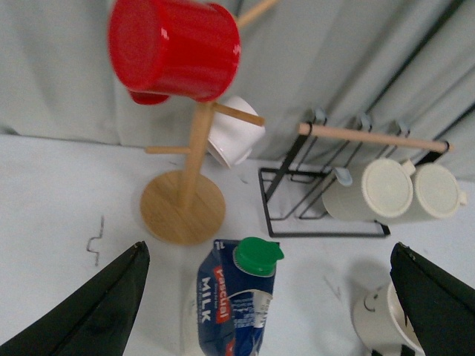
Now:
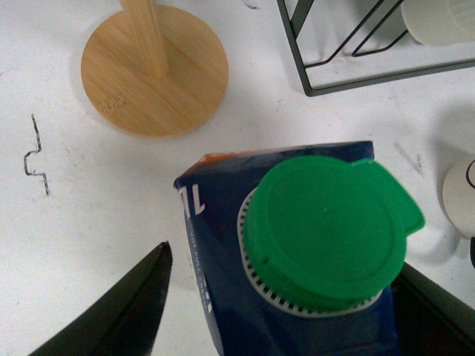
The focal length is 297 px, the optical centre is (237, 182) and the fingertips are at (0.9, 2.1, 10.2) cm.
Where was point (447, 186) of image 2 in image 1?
[355, 310]
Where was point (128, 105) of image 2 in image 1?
[163, 221]
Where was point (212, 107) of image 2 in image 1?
[212, 232]
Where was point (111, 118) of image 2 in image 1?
[151, 226]
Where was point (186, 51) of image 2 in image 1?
[203, 199]
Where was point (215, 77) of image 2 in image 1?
[217, 216]
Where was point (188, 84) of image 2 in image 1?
[200, 217]
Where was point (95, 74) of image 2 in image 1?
[148, 201]
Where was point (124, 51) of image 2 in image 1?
[168, 192]
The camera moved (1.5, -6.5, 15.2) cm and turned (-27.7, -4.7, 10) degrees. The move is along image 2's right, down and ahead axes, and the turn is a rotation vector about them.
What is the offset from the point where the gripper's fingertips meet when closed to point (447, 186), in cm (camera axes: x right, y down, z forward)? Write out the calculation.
In image 1: (355, 310)
Lens distortion: small
Without the rotation = (355, 310) rotated by (27.7, 4.7, -10) degrees = (383, 138)
Shift in x = 383 - 447 = -64 px
Pixels from centre = 383 - 237 = 146 px
Depth = (focal length * move right - pixels from centre * move ahead) / shift = (297 * 1.5 - 146 * 15.2) / (-64) = (445.5 - 2219.2) / (-64) = -1773.7 / (-64) = 27.7 cm
Right of the camera: about 19.8 cm
Down from the camera: about 0.4 cm
From the fingertips = (right, down, depth) - fingertips = (19.8, 0.4, 27.7) - (0.9, 2.1, 10.2) = (18.9, -1.7, 17.5) cm
Is that point where the fingertips would close? no
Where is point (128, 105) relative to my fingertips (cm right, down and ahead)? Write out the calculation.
In image 1: (163, 221)
Lens distortion: small
Without the rotation = (163, 221) rotated by (27.7, 4.7, -10) degrees = (181, 85)
Shift in x = 181 - 128 = 53 px
Pixels from centre = 181 - 237 = -56 px
Depth = (focal length * move right - pixels from centre * move ahead) / shift = (297 * 1.5 - (-56) * 15.2) / 53 = (445.5 - (-851.2)) / 53 = 1296.7 / 53 = 24.5 cm
Right of the camera = (x - centre x) * depth / focal length = (128 - 237) * 24.5 / 297 = -9.0 cm
Down from the camera = (y - centre y) * depth / focal length = (105 - 182) * 24.5 / 297 = -6.4 cm
From the fingertips = (right, down, depth) - fingertips = (-9.0, -6.4, 24.5) - (0.9, 2.1, 10.2) = (-9.9, -8.5, 14.3) cm
Is that point where the fingertips would close? no
